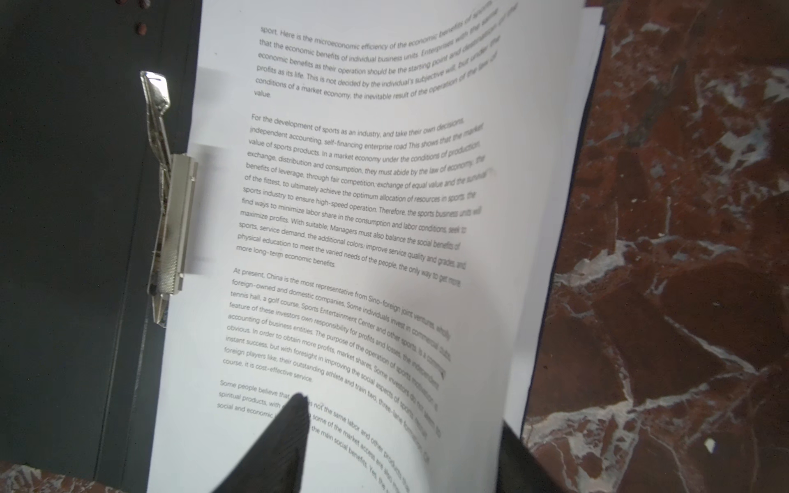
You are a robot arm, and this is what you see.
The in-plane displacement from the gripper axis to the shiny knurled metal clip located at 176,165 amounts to 4.1 inches left and 2.3 inches up.
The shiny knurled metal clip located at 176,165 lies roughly 5.8 inches from the fingertips.
